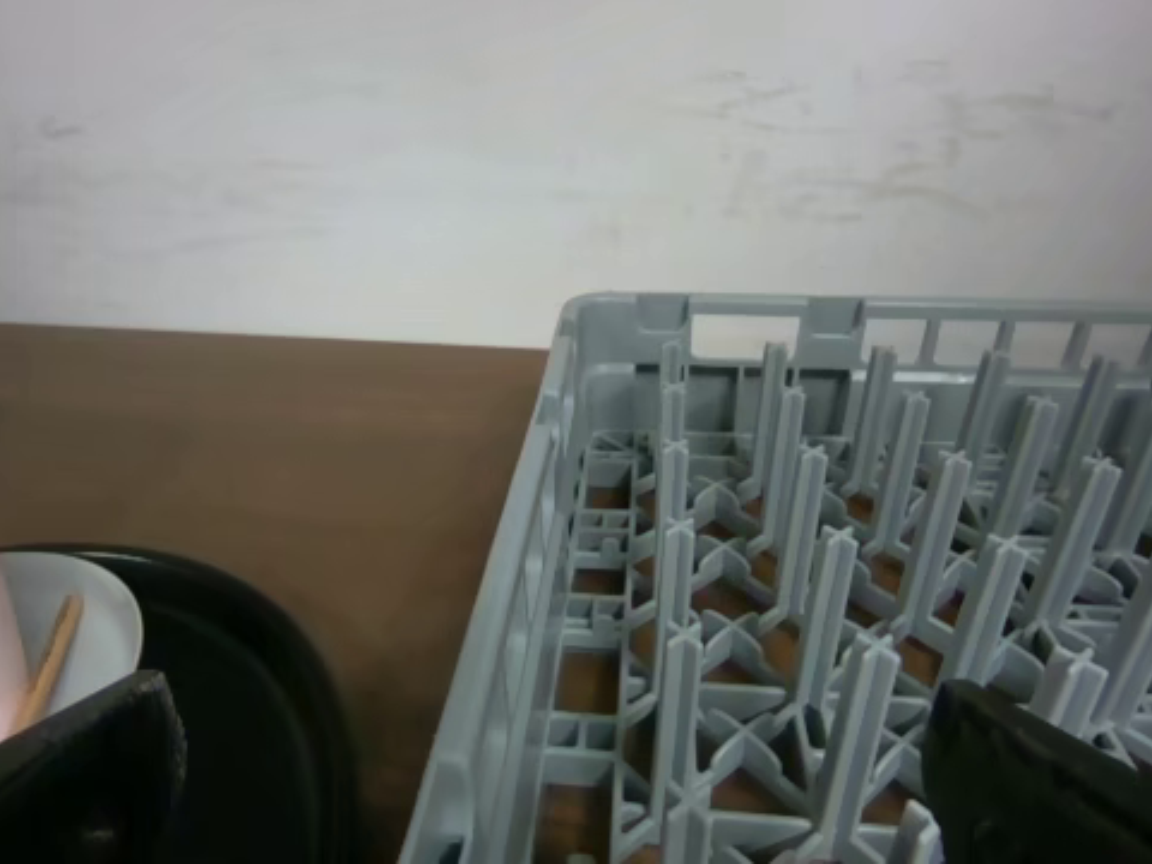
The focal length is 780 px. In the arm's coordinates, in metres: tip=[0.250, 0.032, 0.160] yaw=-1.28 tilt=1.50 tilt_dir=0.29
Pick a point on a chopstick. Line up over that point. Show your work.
Chopstick: at (51, 670)
Spot straight below the gripper: below the image
Gap right in the image ≈ -0.209 m
Gap up in the image ≈ 0.163 m
Image right, in the arm's axes = (cos(yaw), sin(yaw)) = (cos(-1.28), sin(-1.28)) = (0.287, -0.958)
Image up, in the arm's axes = (-sin(yaw), cos(yaw)) = (0.958, 0.287)
Move = gap right × image right + gap up × image up = -0.209 × (0.287, -0.958) + 0.163 × (0.958, 0.287) = (0.096, 0.247) m
Target = tip + move = (0.250, 0.032) + (0.096, 0.247) = (0.346, 0.279) m
Distance to move = √(0.096² + 0.247²) = 0.265 m
Lined up already (within 0.02 m)? 0.265 ≥ 0.02, so no
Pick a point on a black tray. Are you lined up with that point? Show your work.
Black tray: at (270, 795)
Spot straight below the gripper: below the image
Gap right in the image ≈ -0.106 m
Gap up in the image ≈ 0.116 m
Image right, in the arm's axes = (cos(yaw), sin(yaw)) = (cos(-1.28), sin(-1.28)) = (0.287, -0.958)
Image up, in the arm's axes = (-sin(yaw), cos(yaw)) = (0.958, 0.287)
Move = gap right × image right + gap up × image up = -0.106 × (0.287, -0.958) + 0.116 × (0.958, 0.287) = (0.081, 0.135) m
Target = tip + move = (0.250, 0.032) + (0.081, 0.135) = (0.331, 0.167) m
Distance to move = √(0.081² + 0.135²) = 0.157 m
Lined up (within 0.02 m)? 0.157 ≥ 0.02, so no
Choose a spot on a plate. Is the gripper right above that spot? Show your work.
Plate: at (44, 577)
Spot straight below the gripper: below the image
Gap right in the image ≈ -0.243 m
Gap up in the image ≈ 0.218 m
Image right, in the arm's axes = (cos(yaw), sin(yaw)) = (cos(-1.28), sin(-1.28)) = (0.287, -0.958)
Image up, in the arm's axes = (-sin(yaw), cos(yaw)) = (0.958, 0.287)
Move = gap right × image right + gap up × image up = -0.243 × (0.287, -0.958) + 0.218 × (0.958, 0.287) = (0.139, 0.295) m
Target = tip + move = (0.250, 0.032) + (0.139, 0.295) = (0.389, 0.327) m
Distance to move = √(0.139² + 0.295²) = 0.326 m
Lined up (within 0.02 m)? 0.326 ≥ 0.02, so no
